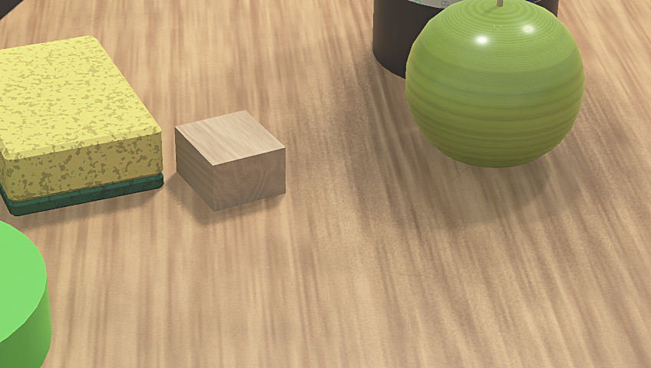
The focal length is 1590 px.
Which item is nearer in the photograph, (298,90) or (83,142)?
(83,142)

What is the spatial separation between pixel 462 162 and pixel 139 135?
13.9 cm

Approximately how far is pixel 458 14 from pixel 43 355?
0.222 meters

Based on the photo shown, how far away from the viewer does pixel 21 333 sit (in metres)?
0.530

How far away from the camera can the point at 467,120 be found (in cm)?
63.7

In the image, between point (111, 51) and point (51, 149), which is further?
point (111, 51)

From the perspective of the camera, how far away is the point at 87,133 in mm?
637

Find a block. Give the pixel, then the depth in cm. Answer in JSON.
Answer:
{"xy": [230, 160], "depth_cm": 63.3}

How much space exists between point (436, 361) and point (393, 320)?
0.028m

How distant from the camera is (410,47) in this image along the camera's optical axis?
73.7 cm

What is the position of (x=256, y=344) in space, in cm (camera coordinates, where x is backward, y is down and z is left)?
(-56.2, 5.7, 2.4)

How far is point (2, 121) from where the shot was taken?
645mm

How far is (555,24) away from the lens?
649mm

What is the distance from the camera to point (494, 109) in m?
0.632

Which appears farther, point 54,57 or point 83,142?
point 54,57

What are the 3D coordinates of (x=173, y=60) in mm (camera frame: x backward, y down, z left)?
(-762, -59, 73)

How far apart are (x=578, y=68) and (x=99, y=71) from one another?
0.668ft

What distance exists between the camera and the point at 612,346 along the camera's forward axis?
1.847 feet
